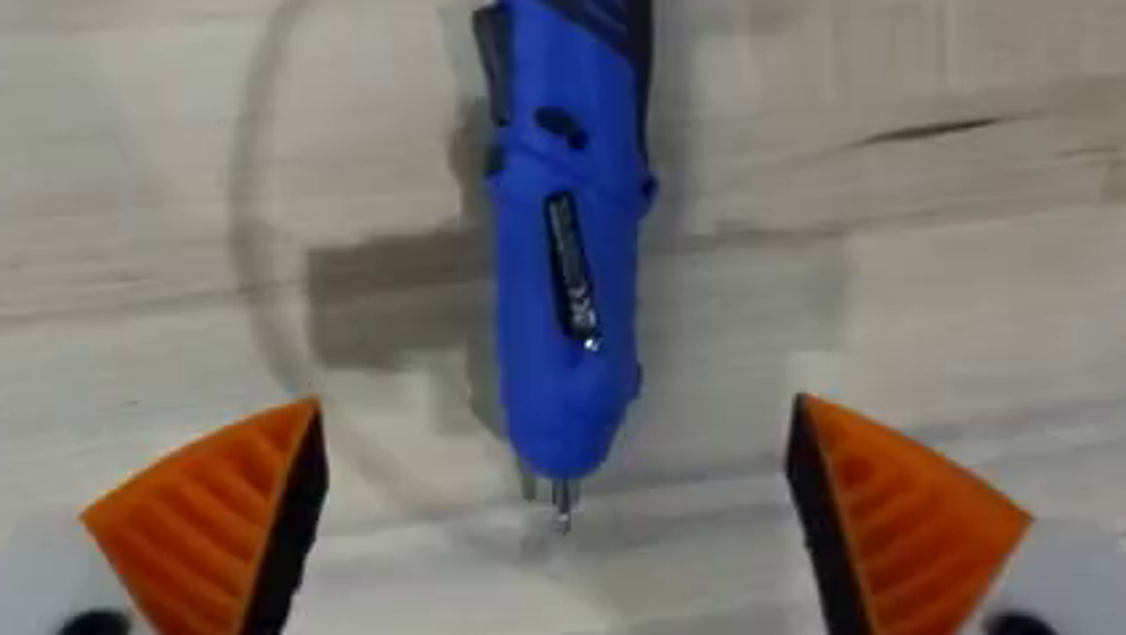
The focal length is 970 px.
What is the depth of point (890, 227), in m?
0.35
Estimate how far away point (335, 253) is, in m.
0.33
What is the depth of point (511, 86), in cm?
29.0
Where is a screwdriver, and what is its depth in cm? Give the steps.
Location: (564, 35)
Endpoints: (498, 224), (641, 220)
Span in pixels = sqrt((641 - 498)^2 + (224 - 220)^2) = 143 px
Actual span ≈ 4.5 cm
Depth = focal length * actual span / span in pixels = 970 * 4.5 / 143 = 30.5 cm
